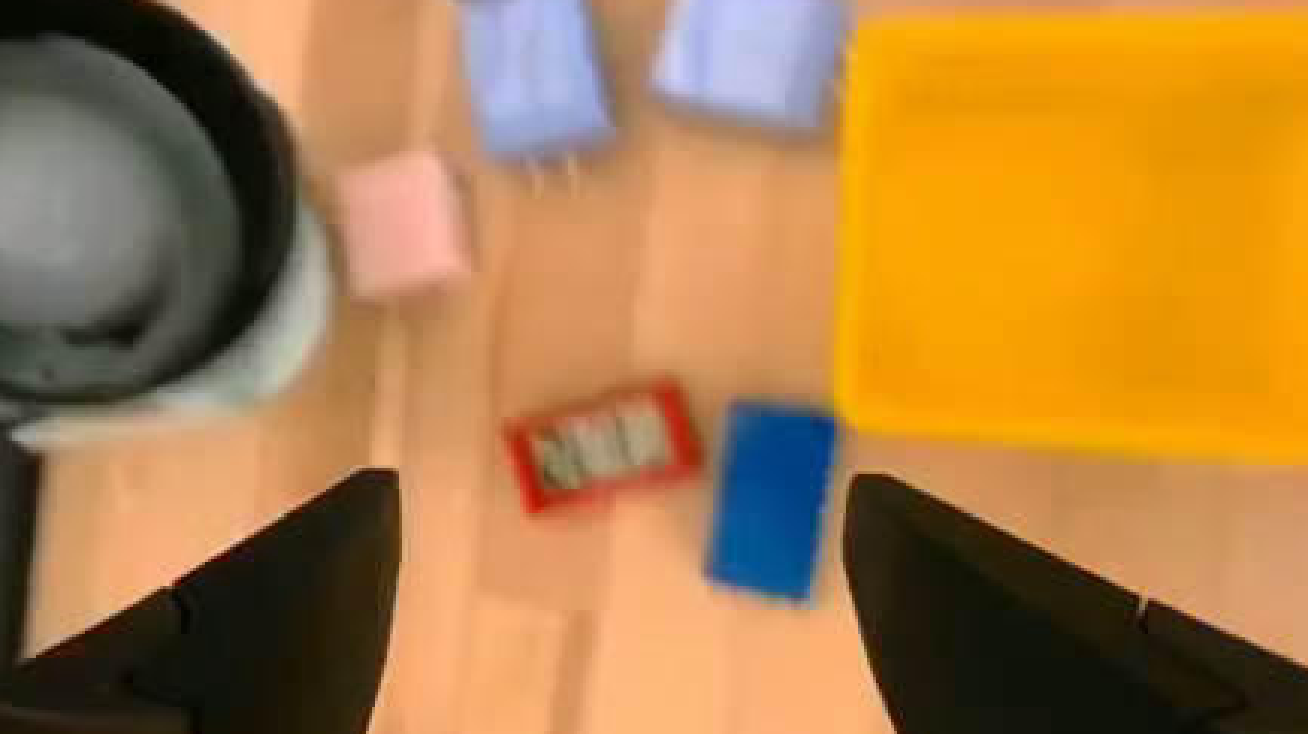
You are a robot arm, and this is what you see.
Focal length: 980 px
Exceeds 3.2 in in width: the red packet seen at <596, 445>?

no

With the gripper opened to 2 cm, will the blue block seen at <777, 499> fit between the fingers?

no

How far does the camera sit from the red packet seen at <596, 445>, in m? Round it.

about 0.33 m

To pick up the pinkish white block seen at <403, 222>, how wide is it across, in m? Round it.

about 0.05 m

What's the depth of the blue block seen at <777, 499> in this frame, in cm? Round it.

about 31 cm

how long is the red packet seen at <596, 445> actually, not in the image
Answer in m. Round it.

about 0.06 m

